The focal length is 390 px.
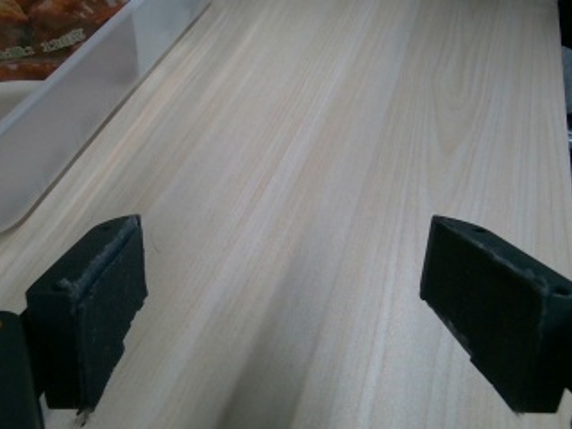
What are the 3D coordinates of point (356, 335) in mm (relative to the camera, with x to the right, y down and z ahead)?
(27, 46, 152)

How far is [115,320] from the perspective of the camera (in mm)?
75

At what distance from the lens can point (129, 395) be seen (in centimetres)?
12.3

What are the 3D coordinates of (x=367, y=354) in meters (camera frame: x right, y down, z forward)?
(0.030, 0.053, 0.148)

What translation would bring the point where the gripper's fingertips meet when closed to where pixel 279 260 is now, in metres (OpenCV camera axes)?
(-0.002, 0.011, 0.047)

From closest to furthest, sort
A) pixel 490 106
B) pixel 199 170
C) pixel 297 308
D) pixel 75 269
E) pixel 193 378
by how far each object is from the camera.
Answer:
1. pixel 75 269
2. pixel 193 378
3. pixel 297 308
4. pixel 199 170
5. pixel 490 106

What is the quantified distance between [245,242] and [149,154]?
0.06 m

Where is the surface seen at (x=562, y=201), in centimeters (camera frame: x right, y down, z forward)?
(14.3, -0.7, 21.4)

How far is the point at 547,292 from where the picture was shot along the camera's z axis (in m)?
0.07

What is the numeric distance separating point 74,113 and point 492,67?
26.0cm

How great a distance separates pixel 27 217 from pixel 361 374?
0.470 ft

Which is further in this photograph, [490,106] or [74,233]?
[490,106]

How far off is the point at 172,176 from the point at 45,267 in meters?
0.06

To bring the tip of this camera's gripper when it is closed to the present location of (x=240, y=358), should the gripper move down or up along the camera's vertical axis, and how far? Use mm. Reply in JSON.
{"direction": "down", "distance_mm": 44}

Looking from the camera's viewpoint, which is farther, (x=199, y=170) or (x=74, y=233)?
(x=199, y=170)

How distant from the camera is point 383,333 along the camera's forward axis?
0.506ft

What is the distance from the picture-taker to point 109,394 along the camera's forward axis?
12.2cm

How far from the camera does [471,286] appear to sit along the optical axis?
0.279ft

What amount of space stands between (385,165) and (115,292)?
158 millimetres

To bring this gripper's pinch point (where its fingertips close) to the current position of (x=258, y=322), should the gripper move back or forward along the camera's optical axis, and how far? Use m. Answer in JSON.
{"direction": "forward", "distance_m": 0.032}

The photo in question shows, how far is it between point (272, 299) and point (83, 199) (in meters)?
0.09

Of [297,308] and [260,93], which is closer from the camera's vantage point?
[297,308]

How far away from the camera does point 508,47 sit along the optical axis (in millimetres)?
288

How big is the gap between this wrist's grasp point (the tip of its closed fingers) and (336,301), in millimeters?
55

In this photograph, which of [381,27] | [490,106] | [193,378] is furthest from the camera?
[381,27]

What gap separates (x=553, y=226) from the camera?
0.20 meters

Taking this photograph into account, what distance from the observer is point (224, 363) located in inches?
5.33
